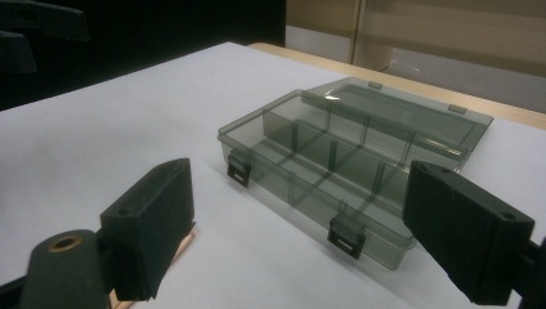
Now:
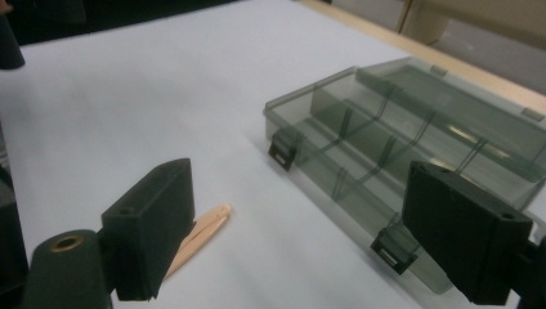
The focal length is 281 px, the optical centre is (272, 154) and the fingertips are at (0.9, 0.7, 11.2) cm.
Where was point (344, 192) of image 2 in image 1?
[301, 197]
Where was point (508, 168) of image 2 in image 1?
[438, 153]
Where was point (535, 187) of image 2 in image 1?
[459, 163]
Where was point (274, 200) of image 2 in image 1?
[237, 214]
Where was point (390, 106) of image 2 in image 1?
[334, 118]
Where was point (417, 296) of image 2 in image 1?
[375, 276]
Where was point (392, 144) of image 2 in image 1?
[335, 148]
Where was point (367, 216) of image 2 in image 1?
[322, 214]
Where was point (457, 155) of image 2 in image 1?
[396, 149]
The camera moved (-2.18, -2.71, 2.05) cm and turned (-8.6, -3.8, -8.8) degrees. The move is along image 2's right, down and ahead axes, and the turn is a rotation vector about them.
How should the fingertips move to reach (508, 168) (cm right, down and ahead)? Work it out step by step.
In image 1: (438, 153)
Lens distortion: small
With the camera's turn undone = (438, 153) rotated by (8.6, 3.8, 8.8) degrees = (466, 138)
Shift in x = 466 - 508 = -42 px
Pixels from centre = 466 - 272 = 194 px
Depth = (focal length × move right - pixels from centre × move ahead) / shift = (281 × (-2.18) - 194 × 2.05) / (-42) = (-612.58 - 397.7) / (-42) = -1010.28 / (-42) = 24.1 cm
Right of the camera ≈ 20.5 cm
Down from the camera ≈ 1.2 cm
From the fingertips = (right, down, depth) - fingertips = (20.5, 1.2, 24.1) - (0.9, 0.7, 11.2) = (19.6, 0.5, 12.9) cm
Would the fingertips close on that exact spot? no
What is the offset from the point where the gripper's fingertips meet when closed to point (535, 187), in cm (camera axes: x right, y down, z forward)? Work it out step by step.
In image 1: (459, 163)
Lens distortion: small
With the camera's turn undone = (459, 163) rotated by (8.6, 3.8, 8.8) degrees = (486, 152)
Shift in x = 486 - 535 = -49 px
Pixels from centre = 486 - 272 = 214 px
Depth = (focal length × move right - pixels from centre × move ahead) / shift = (281 × (-2.18) - 214 × 2.05) / (-49) = (-612.58 - 438.7) / (-49) = -1051.28 / (-49) = 21.5 cm
Right of the camera ≈ 20.3 cm
Down from the camera ≈ 2.5 cm
From the fingertips = (right, down, depth) - fingertips = (20.3, 2.5, 21.5) - (0.9, 0.7, 11.2) = (19.4, 1.8, 10.3) cm
Would the fingertips close on that exact spot? no
